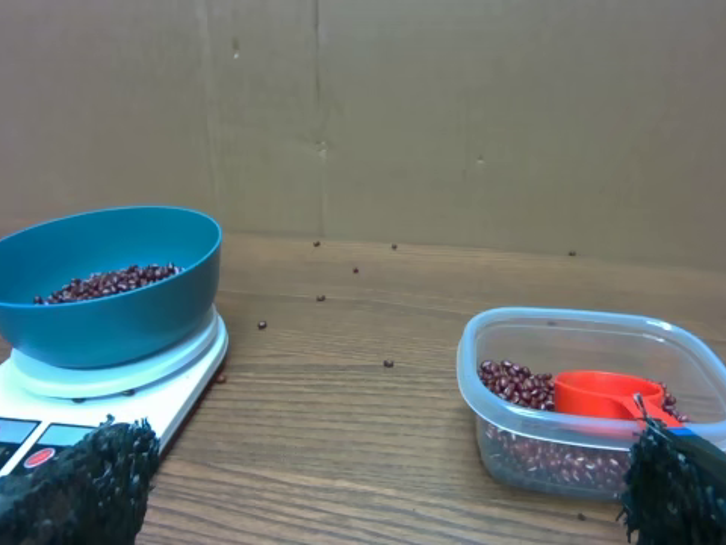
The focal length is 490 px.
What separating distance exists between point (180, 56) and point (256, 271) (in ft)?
0.885

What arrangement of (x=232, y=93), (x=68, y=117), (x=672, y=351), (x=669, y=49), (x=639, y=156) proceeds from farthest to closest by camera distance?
1. (x=68, y=117)
2. (x=232, y=93)
3. (x=639, y=156)
4. (x=669, y=49)
5. (x=672, y=351)

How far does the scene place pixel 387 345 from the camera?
17.01 inches

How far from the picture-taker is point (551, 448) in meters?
0.257

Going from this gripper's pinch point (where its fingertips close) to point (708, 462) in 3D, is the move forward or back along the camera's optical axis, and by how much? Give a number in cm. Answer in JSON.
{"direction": "back", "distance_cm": 2.2}

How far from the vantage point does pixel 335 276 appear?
550mm

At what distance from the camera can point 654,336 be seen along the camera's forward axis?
0.322 meters

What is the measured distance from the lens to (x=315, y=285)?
53.2 cm

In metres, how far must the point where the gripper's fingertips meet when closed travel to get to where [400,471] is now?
0.235

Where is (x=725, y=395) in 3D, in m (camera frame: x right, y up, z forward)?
(0.207, -0.070, 0.264)

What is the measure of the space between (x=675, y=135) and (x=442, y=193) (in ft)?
0.867

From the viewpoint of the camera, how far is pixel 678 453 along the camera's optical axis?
0.259 feet

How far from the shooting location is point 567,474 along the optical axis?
0.268 metres

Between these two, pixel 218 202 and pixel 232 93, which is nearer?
pixel 232 93

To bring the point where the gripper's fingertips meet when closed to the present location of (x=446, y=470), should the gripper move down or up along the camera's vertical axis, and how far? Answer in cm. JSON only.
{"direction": "down", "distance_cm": 9.2}

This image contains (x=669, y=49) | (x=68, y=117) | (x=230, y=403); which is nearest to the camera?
(x=230, y=403)

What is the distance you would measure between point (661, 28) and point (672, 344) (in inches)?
13.79

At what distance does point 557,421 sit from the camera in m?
0.244

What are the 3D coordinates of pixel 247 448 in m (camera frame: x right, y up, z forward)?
(-0.076, -0.117, 0.331)

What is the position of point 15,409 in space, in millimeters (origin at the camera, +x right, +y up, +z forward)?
(-227, -90, 336)

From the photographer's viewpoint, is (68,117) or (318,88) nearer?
(318,88)

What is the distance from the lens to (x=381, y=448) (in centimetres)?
32.7

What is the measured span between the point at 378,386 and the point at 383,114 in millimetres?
330

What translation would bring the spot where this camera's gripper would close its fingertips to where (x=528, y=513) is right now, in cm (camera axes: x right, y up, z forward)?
(9.0, -10.6, 18.4)

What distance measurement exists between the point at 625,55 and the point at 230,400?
1.661 ft

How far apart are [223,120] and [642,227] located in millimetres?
522

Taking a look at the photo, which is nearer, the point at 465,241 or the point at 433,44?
the point at 433,44
